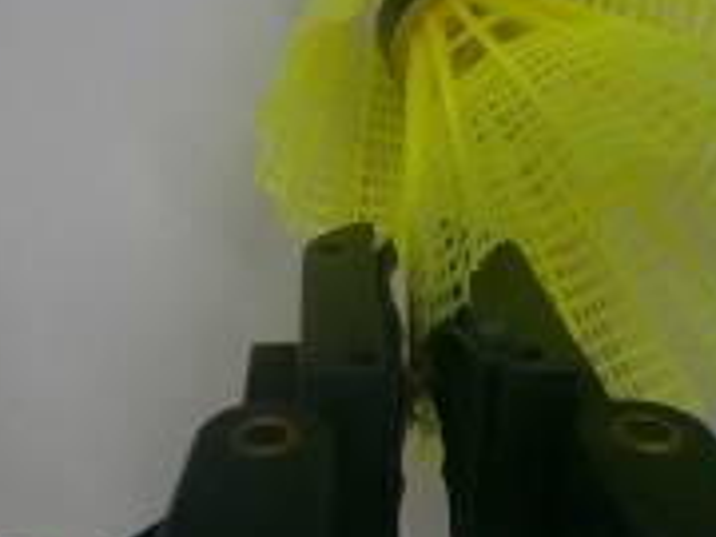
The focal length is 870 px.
**Guess how far the spot at x=65, y=113 is from the lens. Use a full sentence.**
The camera's distance to the spot at x=65, y=113 comes out to 0.146 m.

**I'd like the distance from the camera to the yellow shuttlecock at x=666, y=188. Tell me briefly. It may not be in the frame, in which case answer 'none'.**
The depth of the yellow shuttlecock at x=666, y=188 is 0.131 m.

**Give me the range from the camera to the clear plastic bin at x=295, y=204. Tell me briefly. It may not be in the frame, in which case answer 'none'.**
none

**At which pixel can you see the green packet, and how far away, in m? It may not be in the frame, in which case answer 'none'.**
none

